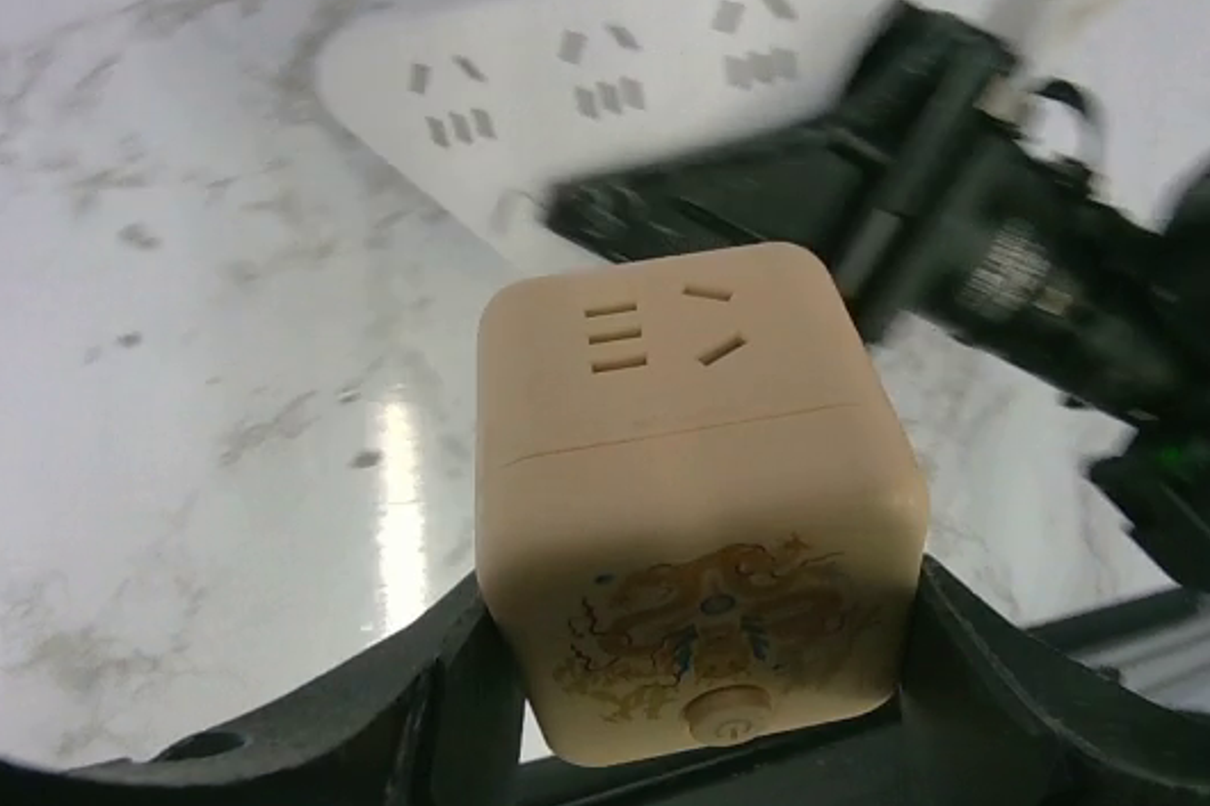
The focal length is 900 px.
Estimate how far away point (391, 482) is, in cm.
34.9
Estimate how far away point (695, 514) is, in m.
0.103
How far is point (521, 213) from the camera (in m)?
0.258
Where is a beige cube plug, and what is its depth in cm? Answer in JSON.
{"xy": [704, 508], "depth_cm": 10.3}
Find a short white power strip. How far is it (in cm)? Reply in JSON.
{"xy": [638, 62], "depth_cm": 23.8}
